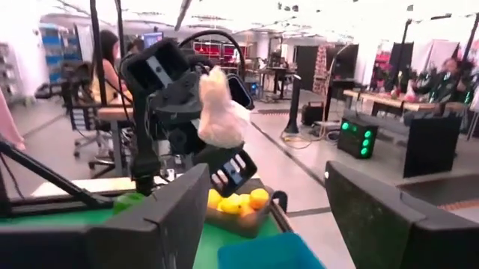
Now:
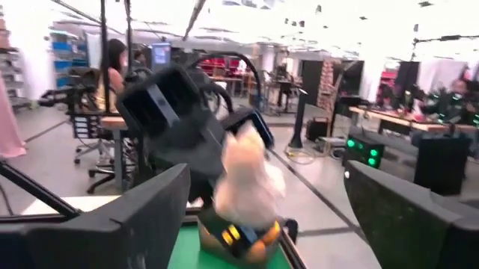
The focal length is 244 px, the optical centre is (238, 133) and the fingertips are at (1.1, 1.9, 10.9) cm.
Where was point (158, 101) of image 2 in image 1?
[155, 69]
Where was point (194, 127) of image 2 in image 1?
[186, 87]
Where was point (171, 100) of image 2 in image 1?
[166, 69]
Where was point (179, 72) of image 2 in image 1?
[172, 45]
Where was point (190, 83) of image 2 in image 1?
[182, 55]
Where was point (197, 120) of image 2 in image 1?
[188, 81]
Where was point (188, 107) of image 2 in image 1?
[181, 73]
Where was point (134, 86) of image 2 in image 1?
[134, 57]
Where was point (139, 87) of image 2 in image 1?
[139, 57]
